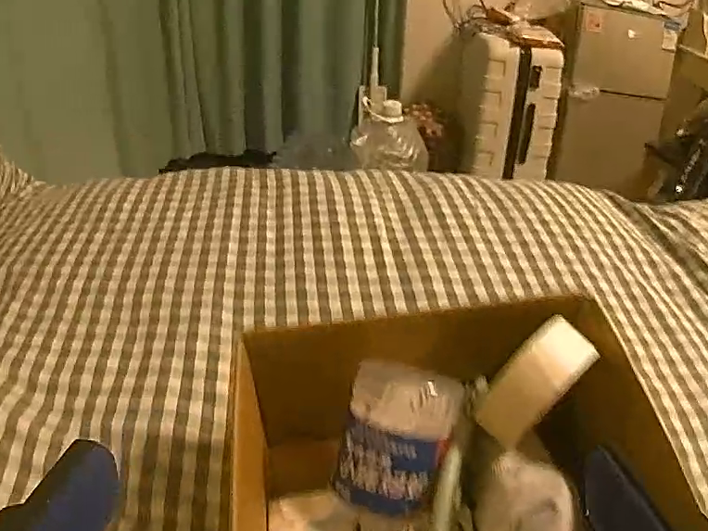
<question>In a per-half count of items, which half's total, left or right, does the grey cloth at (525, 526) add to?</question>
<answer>Right</answer>
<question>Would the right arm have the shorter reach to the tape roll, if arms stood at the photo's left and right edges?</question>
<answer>Yes</answer>
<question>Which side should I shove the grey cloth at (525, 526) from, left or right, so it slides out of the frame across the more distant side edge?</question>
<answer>Right</answer>
